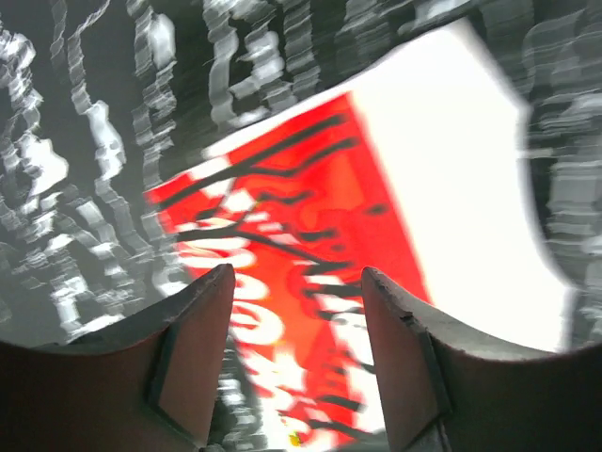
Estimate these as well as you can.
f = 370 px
**The point at (255,229) closer than 0.5 meters to the lens?**
yes

**So how far is the point at (475,128) from the point at (502,121)?**
0.019 meters

**More than 0.13 meters between the camera and the point at (261,217)?**
yes

**Estimate how far from the lens the point at (475,128) is.**
0.254 meters

**Estimate the distance from the camera to the point at (280,233).**
0.277 meters

